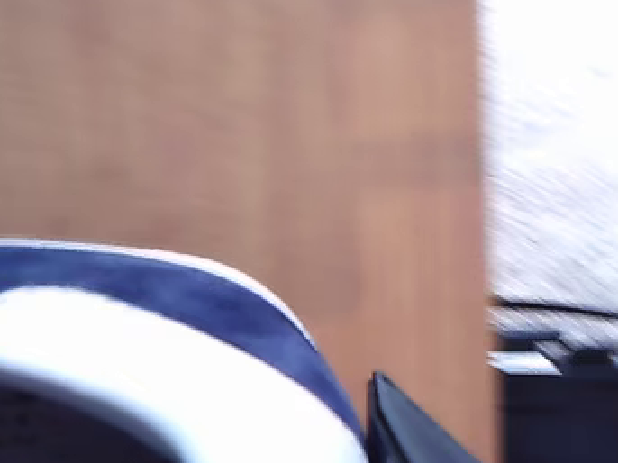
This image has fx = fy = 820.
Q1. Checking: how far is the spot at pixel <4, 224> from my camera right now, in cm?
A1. 20.0

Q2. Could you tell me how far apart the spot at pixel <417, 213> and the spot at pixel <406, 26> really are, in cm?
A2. 4.7

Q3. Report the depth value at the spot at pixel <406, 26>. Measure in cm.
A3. 20.4

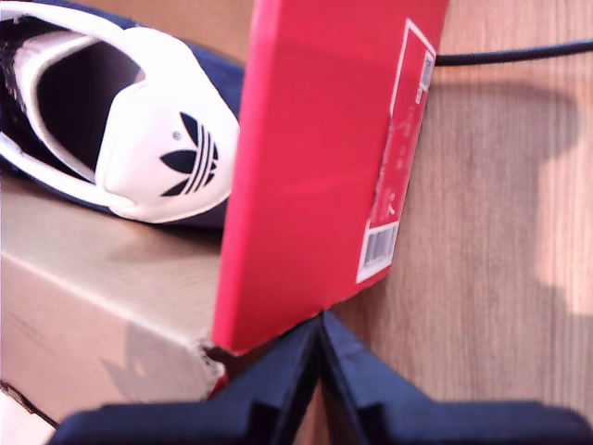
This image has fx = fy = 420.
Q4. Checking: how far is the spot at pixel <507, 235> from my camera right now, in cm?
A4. 16.5

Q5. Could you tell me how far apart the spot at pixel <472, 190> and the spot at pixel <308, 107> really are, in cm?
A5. 10.3

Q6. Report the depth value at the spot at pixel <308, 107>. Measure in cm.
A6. 9.3

